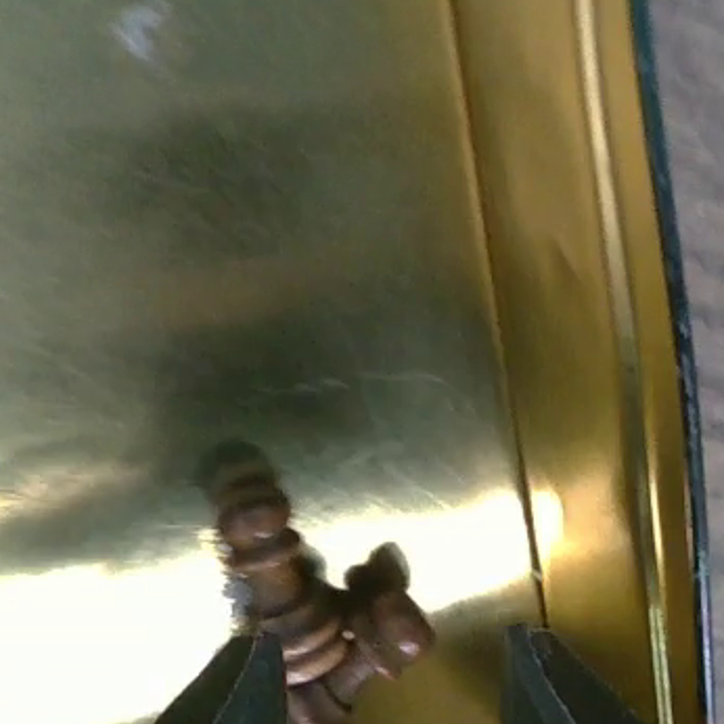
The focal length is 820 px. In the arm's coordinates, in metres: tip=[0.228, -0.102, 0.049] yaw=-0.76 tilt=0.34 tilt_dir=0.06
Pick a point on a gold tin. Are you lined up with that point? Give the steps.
Gold tin: pixel (132, 187)
Where the gripper would land: (341, 555)
Error right in the image ≈ -0.028 m
Error up in the image ≈ 0.057 m
Image right, in the arm's axes = (cos(yaw), sin(yaw)) = (cos(-0.76), sin(-0.76)) = (0.725, -0.689)
Image up, in the arm's axes = (-sin(yaw), cos(yaw)) = (0.689, 0.725)
Move = error right × image right + error up × image up = -0.028 × (0.725, -0.689) + 0.057 × (0.689, 0.725) = (0.019, 0.061) m
Goal = tip + move = (0.228, -0.102) + (0.019, 0.061) = (0.247, -0.041) m
Length of the move = √(0.019² + 0.061²) = 0.064 m
Lined up (within 0.02 m)? 0.064 ≥ 0.02, so no
